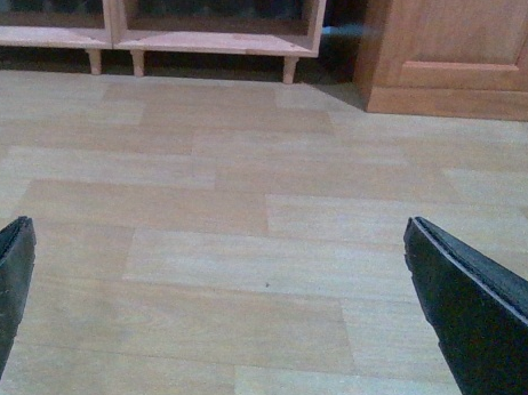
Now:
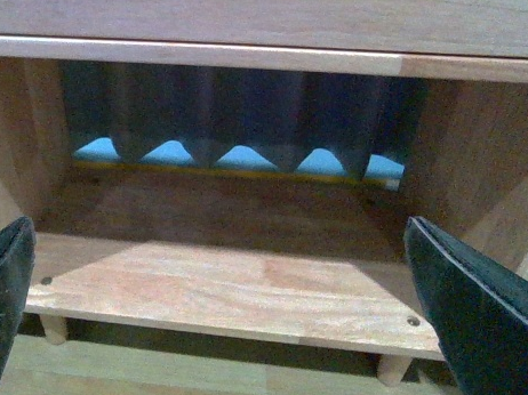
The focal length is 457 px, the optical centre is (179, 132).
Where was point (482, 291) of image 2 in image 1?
on the gripper
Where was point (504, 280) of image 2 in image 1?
on the gripper
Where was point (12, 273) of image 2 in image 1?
on the gripper
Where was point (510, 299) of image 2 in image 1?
on the gripper
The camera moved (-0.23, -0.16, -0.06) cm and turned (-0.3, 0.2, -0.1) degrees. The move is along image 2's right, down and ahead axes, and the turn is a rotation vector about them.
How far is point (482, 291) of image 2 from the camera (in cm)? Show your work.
In image 1: it moves with the camera, so can't triangulate
Depth by eye ≈ 7.8 cm
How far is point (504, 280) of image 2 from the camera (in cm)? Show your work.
In image 1: it moves with the camera, so can't triangulate
Depth by eye ≈ 7.7 cm
